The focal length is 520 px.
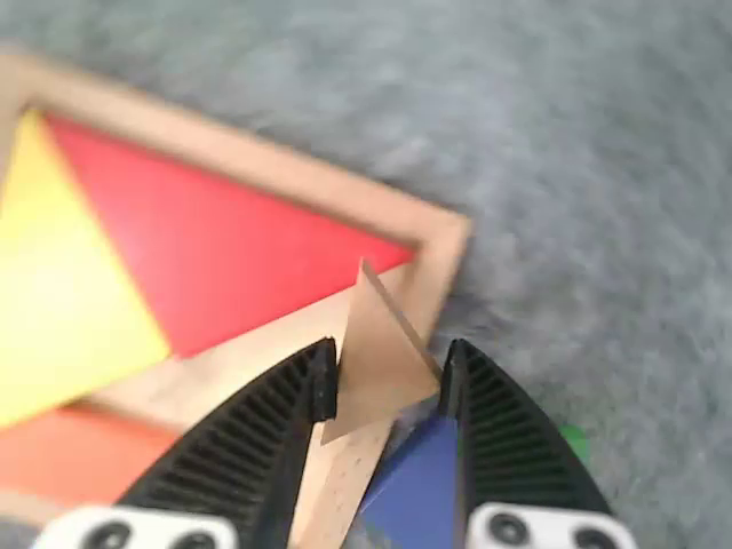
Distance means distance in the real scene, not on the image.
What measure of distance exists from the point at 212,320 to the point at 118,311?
0.078 ft

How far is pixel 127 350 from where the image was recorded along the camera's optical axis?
0.450ft

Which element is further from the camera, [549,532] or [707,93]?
[707,93]

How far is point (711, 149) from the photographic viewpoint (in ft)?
0.499

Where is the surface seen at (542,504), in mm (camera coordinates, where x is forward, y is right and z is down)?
(80, 28, 36)

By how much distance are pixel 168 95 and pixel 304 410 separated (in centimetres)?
9.0

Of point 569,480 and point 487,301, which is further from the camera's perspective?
point 487,301

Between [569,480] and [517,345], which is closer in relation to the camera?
[569,480]

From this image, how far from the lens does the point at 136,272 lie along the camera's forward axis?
0.134m

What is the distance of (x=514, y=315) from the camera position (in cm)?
15.5

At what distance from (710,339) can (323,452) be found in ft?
0.406

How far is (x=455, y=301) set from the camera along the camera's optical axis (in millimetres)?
152

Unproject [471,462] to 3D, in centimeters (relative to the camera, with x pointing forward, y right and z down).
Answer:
(8.9, 1.9, 3.3)

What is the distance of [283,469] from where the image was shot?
90mm

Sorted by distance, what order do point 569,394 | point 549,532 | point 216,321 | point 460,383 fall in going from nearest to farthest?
point 549,532 → point 460,383 → point 216,321 → point 569,394

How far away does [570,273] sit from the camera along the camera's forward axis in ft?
0.506

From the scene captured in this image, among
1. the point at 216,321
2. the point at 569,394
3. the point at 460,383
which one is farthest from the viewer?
the point at 569,394

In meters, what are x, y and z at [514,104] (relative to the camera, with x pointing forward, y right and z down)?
(0.145, 0.043, -0.046)

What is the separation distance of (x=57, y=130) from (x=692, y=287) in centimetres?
18.1

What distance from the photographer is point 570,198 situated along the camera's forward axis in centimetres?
15.0

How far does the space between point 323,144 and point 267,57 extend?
2.6 centimetres

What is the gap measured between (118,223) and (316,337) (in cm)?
6.0

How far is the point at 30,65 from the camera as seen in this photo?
123mm
